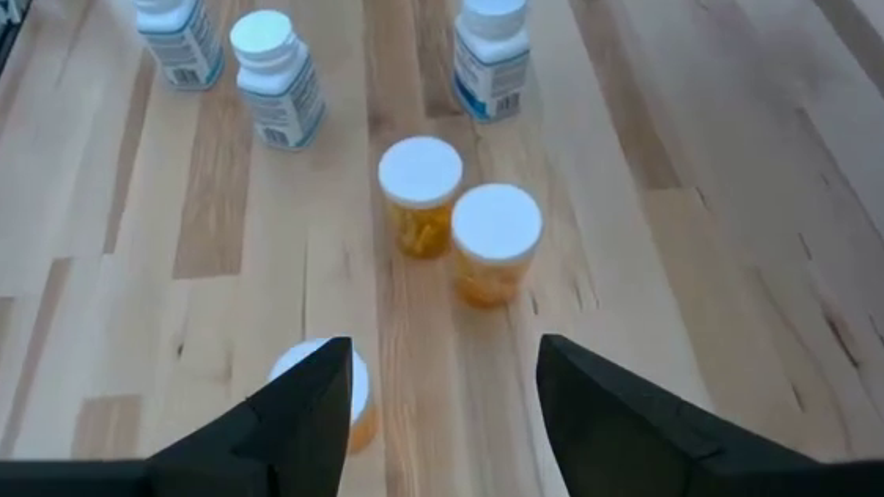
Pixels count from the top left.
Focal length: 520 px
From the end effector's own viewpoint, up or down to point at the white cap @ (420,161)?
up
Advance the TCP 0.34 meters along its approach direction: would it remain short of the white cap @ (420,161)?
no
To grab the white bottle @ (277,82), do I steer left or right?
left
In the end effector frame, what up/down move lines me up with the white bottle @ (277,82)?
up 0.055 meters
